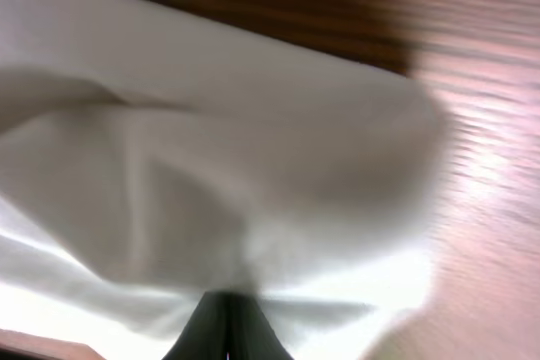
[request] How far in front of the tool tip does the white garment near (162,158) sit along the gripper's axis, ignoring sideways offset in centimetres?
[reply] 0.6
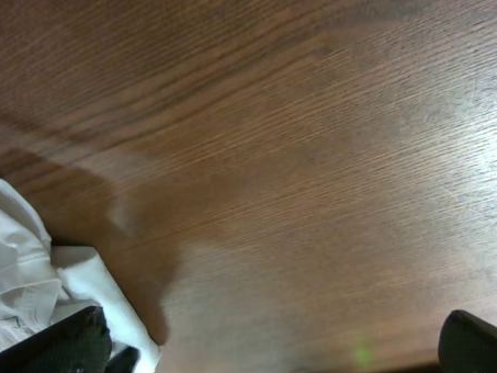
[request] How far in front of the tool tip does the white garment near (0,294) sit along the gripper's axis, ignoring sideways offset in centimetres?
[reply] 12.1
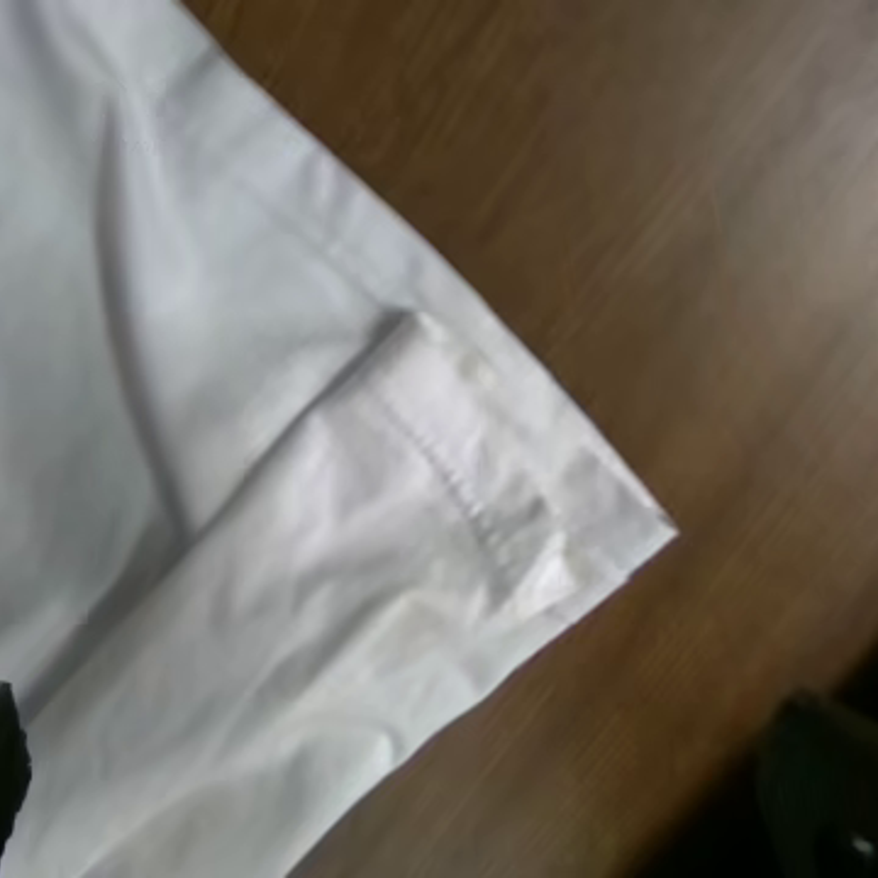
[request] How far in front of the tool tip does the white fabric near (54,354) sit along the gripper's axis, ignoring sideways offset in centimetres?
[reply] 12.7
